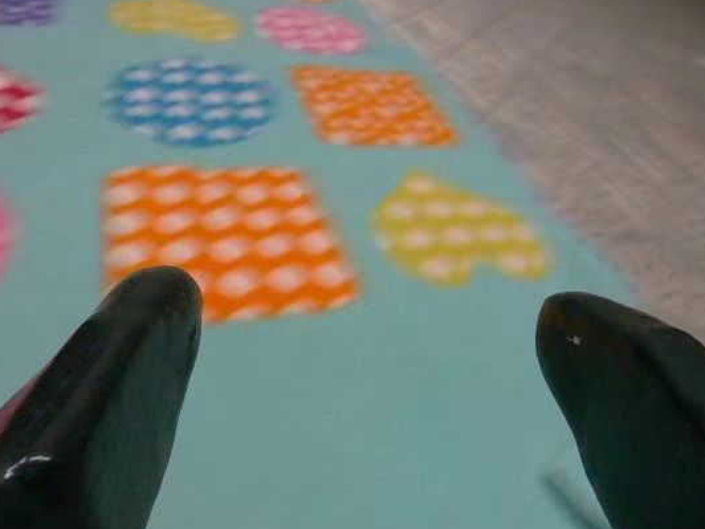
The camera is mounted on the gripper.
The z-distance from the camera to the point at [228, 113] is 44 cm.
Along the camera's viewing axis, the point at [513, 98] is 63 cm out.
The point at [593, 215] and the point at [135, 488] differ in depth, and the closer of them is the point at [135, 488].
Relative to the camera, the point at [626, 438] sits at a depth of 7 cm.
The photo places the point at [167, 178] at a depth of 36 cm.
Along the camera's viewing axis, the point at [598, 178] is 53 cm out.
